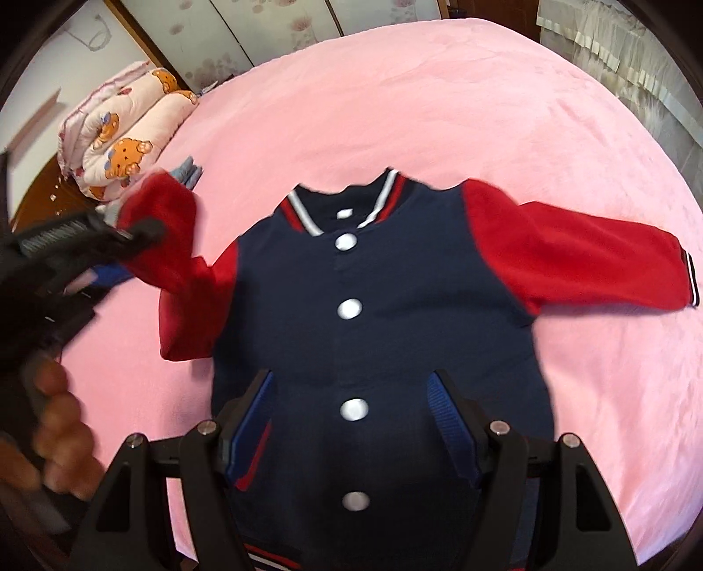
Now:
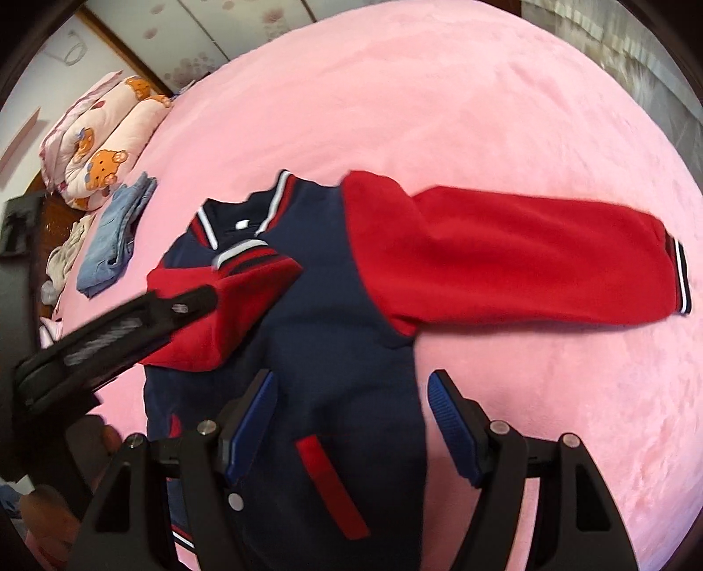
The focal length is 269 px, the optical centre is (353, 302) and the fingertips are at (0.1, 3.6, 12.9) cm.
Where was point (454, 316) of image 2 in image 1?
[567, 299]
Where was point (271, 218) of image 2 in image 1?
[378, 210]
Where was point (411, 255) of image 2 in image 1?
[529, 253]
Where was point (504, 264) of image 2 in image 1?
[589, 264]
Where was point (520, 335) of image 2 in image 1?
[601, 316]
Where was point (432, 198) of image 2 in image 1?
[535, 211]
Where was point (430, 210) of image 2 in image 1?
[536, 220]
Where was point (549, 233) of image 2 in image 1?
[610, 244]
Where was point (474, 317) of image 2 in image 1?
[581, 301]
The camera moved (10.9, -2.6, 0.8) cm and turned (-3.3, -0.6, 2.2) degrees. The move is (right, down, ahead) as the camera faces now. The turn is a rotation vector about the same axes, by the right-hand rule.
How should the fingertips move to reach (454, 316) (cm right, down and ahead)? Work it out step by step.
Same point in image 1: (567, 299)
Lens distortion: too large to triangulate
Depth by eye ≈ 15.1 cm
Right of the camera ≈ 5.9 cm
Down from the camera ≈ 0.8 cm
Offset = (right, down, depth) − fingertips = (5.9, 0.8, 15.1) − (0.1, 3.6, 12.9) = (5.8, -2.8, 2.2) cm
Would the fingertips close on that exact spot? no
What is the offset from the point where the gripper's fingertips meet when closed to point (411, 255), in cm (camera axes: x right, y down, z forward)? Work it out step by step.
Same point in image 1: (529, 253)
Lens distortion: too large to triangulate
Depth by eye ≈ 17.5 cm
Right of the camera = (x − centre x) × depth ÷ focal length = (411 − 353) × 17.5 ÷ 269 = 3.8 cm
Down from the camera = (y − centre y) × depth ÷ focal length = (255 − 302) × 17.5 ÷ 269 = -3.1 cm
Offset = (right, down, depth) − fingertips = (3.8, -3.1, 17.5) − (0.1, 3.6, 12.9) = (3.7, -6.7, 4.6) cm
Would the fingertips close on that exact spot? no
